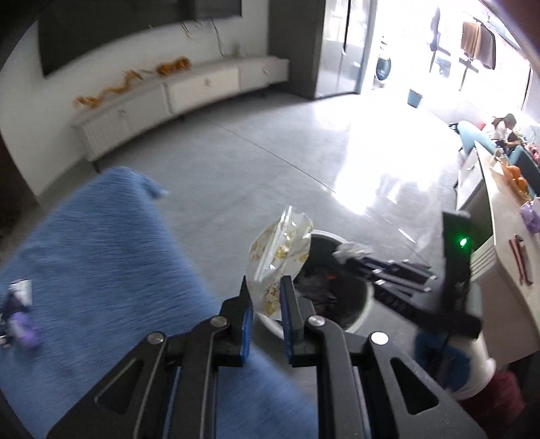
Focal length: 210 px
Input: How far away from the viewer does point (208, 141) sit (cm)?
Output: I'd say 117 cm.
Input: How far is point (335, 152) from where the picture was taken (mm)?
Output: I'd estimate 1140 mm.
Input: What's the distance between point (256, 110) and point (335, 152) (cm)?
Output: They're about 78 cm apart.
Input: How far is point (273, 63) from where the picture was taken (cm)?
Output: The camera is 141 cm from point (273, 63).
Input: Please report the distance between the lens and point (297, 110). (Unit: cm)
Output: Its depth is about 151 cm.
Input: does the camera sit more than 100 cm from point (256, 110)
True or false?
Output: true
